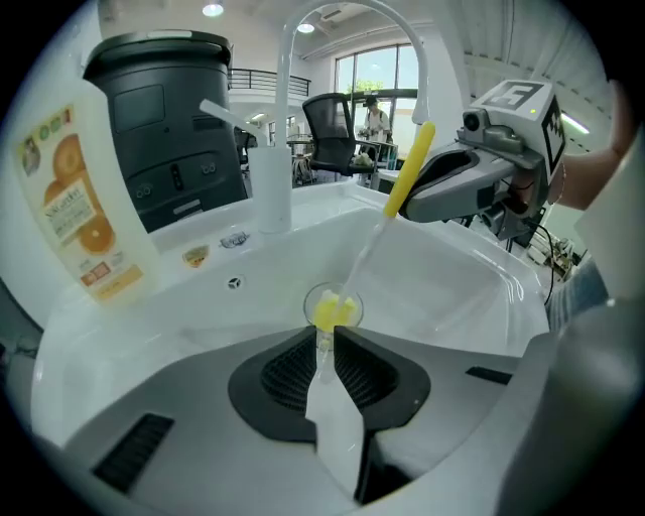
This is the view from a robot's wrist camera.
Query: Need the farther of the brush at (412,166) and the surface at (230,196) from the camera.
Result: The surface at (230,196)
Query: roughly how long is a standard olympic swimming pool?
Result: 50 metres
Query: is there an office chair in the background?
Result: Yes, there's a dark office chair in the background.
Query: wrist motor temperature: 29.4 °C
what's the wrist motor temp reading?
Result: The wrist motor is at 29.4 °C.
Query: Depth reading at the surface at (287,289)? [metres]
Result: 0.253 meters
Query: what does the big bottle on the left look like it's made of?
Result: Plastic
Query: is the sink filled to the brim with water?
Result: No, the sink isn't filled to the brim.
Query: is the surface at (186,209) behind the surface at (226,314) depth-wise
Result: Yes
